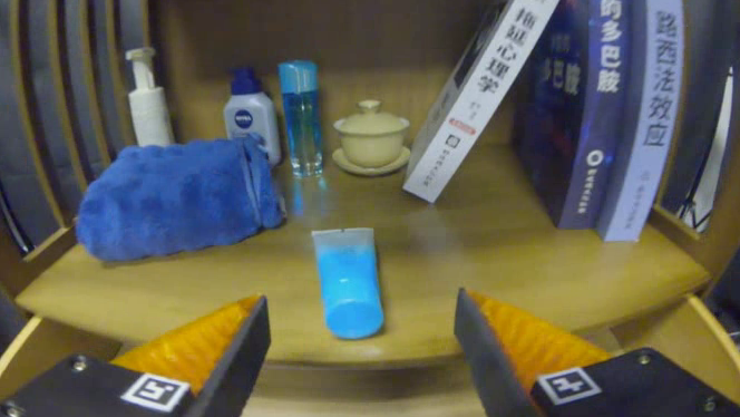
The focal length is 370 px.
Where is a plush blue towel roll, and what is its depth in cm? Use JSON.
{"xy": [176, 197], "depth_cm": 23.9}
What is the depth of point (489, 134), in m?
0.478
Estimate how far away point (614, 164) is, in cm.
23.0
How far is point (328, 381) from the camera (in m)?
0.235
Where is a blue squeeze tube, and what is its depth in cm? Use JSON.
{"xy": [348, 281], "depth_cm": 17.8}
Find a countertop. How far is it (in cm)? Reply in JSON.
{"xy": [489, 238], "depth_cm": 26.8}
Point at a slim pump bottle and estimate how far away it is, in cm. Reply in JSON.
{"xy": [149, 99], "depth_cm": 35.6}
